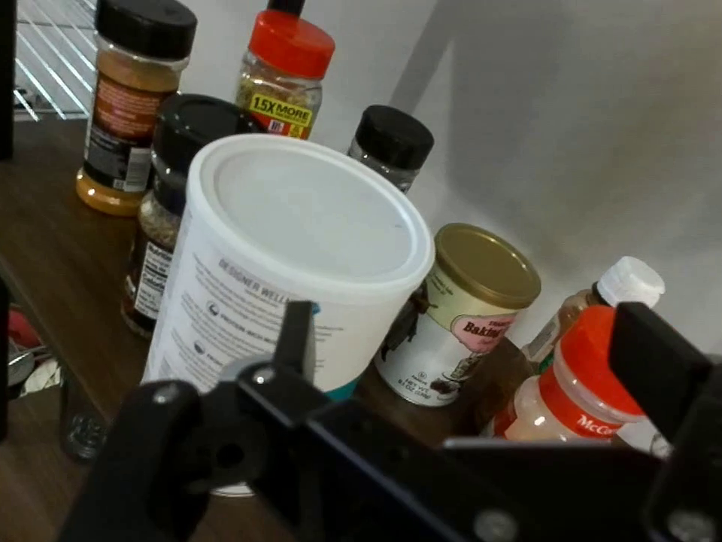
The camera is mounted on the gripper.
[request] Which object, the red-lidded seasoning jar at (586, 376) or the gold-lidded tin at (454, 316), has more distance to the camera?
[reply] The gold-lidded tin.
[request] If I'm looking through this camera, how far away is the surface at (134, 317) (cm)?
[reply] 31.0cm.
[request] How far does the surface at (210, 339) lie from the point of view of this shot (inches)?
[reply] 8.5in.
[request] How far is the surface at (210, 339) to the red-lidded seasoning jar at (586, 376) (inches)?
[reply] 6.5in.
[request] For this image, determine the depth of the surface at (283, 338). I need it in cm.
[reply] 13.4cm.
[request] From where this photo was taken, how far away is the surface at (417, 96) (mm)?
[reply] 586mm.
